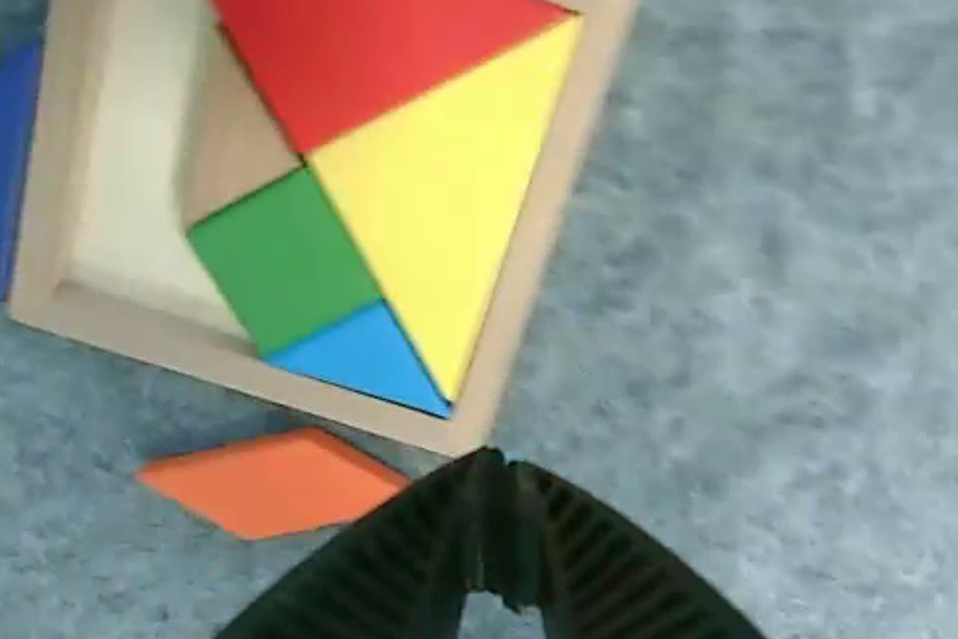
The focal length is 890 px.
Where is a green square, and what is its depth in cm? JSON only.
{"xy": [284, 261], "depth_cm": 21.0}
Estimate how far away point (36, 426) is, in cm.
23.8
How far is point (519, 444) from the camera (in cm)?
23.3
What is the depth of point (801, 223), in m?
0.210
